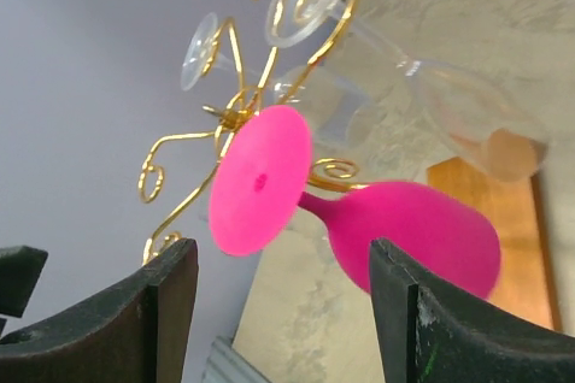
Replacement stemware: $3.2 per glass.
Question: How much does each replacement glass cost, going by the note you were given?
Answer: Each replacement glass costs $3.2.

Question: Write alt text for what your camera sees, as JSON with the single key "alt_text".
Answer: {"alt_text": "A bright pink wine glass in front of a robot's black gripper fingers, with clear glasses on a curled gold metal rack behind it."}

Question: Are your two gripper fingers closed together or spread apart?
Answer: My two gripper fingers are spread apart.

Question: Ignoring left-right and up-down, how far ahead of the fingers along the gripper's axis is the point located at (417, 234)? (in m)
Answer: Around 0.062 m.

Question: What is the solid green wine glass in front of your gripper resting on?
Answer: The solid-coloured wine glass in front of my gripper is bright pink, not green.

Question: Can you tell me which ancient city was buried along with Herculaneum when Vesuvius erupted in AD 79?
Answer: Pompeii was buried by that eruption along with Herculaneum.

